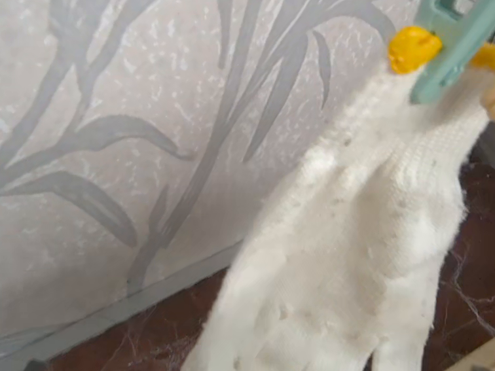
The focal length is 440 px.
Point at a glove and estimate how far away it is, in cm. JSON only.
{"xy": [325, 300], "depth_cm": 20.3}
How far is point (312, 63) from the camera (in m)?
0.466
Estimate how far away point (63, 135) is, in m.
0.327
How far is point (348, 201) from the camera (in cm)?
17.3
